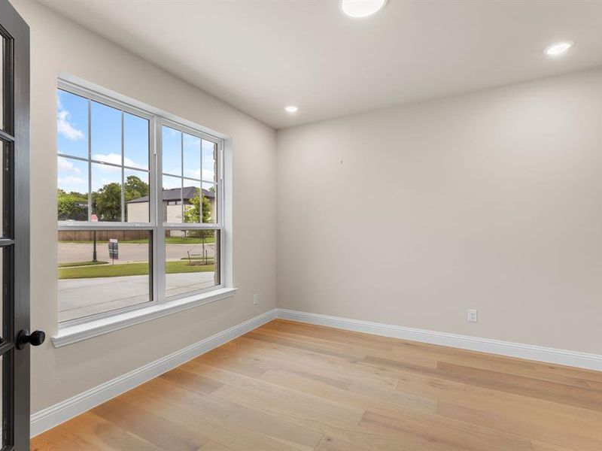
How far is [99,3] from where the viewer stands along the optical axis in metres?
1.86

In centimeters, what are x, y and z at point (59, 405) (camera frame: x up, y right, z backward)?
(-115, -155, -190)

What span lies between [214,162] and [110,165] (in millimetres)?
1276

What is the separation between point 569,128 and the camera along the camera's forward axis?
2.86 metres

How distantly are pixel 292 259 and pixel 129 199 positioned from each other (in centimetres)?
224

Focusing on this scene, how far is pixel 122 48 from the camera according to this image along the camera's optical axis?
232 cm

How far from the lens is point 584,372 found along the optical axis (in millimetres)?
2746

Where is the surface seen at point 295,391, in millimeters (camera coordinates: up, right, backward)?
(-1283, -48, -2361)

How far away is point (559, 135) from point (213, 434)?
3.72 m

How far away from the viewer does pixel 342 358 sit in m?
2.98

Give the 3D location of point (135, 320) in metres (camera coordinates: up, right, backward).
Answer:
(-0.75, -1.31, -2.37)

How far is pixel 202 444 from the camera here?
5.84 feet

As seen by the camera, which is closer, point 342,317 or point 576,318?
point 576,318

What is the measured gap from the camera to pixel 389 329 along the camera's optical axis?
359 centimetres

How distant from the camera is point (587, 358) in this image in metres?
2.81

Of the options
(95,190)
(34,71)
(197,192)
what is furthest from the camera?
(197,192)

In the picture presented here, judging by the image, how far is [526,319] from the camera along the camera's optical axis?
119 inches

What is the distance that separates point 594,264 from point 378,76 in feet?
8.30

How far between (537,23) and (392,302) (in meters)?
2.74

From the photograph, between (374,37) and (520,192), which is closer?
(374,37)

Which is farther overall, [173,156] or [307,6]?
[173,156]

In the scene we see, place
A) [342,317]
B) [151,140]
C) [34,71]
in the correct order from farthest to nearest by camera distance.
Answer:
[342,317] → [151,140] → [34,71]

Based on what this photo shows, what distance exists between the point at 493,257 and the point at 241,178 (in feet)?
9.24
